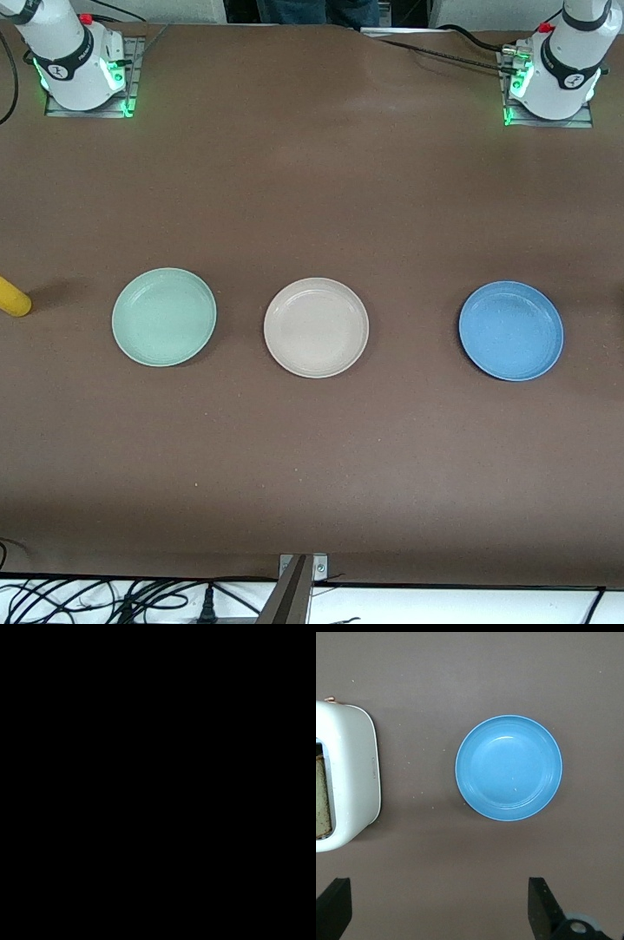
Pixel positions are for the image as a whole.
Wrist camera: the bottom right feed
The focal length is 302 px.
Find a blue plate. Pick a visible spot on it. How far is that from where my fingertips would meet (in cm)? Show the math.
Where the fingertips would meet: pixel (440, 884), depth: about 16.4 cm
Blue plate: pixel (508, 767), depth: about 57.5 cm
Ahead = object depth - fingertip depth = 57.5 - 16.4 = 41.1 cm
Right of the fingertips: about 10.4 cm
Down from the fingertips: about -6.9 cm
Straight-line distance = sqrt(ahead^2 + right^2 + down^2) = sqrt(41.1^2 + 10.4^2 + (-6.9)^2) = 43.0 cm
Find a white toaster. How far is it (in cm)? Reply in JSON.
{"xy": [352, 775], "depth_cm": 45.1}
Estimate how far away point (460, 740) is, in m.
0.576
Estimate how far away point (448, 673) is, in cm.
56.1
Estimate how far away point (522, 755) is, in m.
0.571
